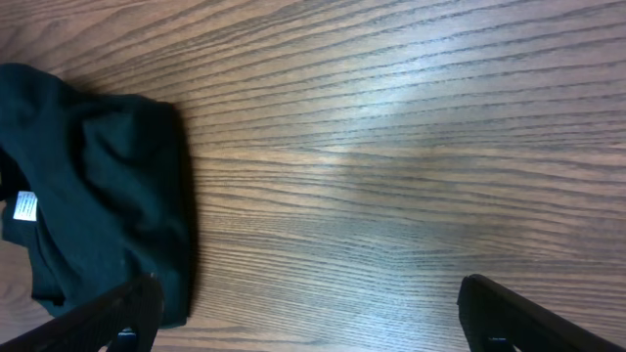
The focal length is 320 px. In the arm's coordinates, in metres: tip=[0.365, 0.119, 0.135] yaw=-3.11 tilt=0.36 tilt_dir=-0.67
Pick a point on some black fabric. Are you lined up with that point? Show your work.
Black fabric: pixel (90, 145)
Going straight down, the gripper lands at: (366, 185)
Gap right in the picture ≈ -0.204 m
Gap up in the picture ≈ 0.027 m
Picture right, in the arm's axes = (cos(yaw), sin(yaw)) = (cos(-3.11), sin(-3.11)) = (-1.000, -0.032)
Picture up, in the arm's axes = (-sin(yaw), cos(yaw)) = (0.032, -1.000)
Move = gap right × picture right + gap up × picture up = -0.204 × (-1.000, -0.032) + 0.027 × (0.032, -1.000) = (0.205, -0.020) m
Target = tip + move = (0.365, 0.119) + (0.205, -0.020) = (0.570, 0.099) m
Distance to move = √(0.205² + (-0.020)²) = 0.206 m
Lined up (within 0.02 m)? 0.206 ≥ 0.02, so no
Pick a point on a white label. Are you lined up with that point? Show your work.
White label: pixel (22, 205)
Going straight down, the gripper lands at: (366, 185)
Gap right in the picture ≈ -0.296 m
Gap up in the picture ≈ -0.030 m
Picture right, in the arm's axes = (cos(yaw), sin(yaw)) = (cos(-3.11), sin(-3.11)) = (-1.000, -0.032)
Picture up, in the arm's axes = (-sin(yaw), cos(yaw)) = (0.032, -1.000)
Move = gap right × picture right + gap up × picture up = -0.296 × (-1.000, -0.032) + (-0.030) × (0.032, -1.000) = (0.295, 0.039) m
Target = tip + move = (0.365, 0.119) + (0.295, 0.039) = (0.660, 0.158) m
Distance to move = √(0.295² + 0.039²) = 0.298 m
Lined up (within 0.02 m)? 0.298 ≥ 0.02, so no
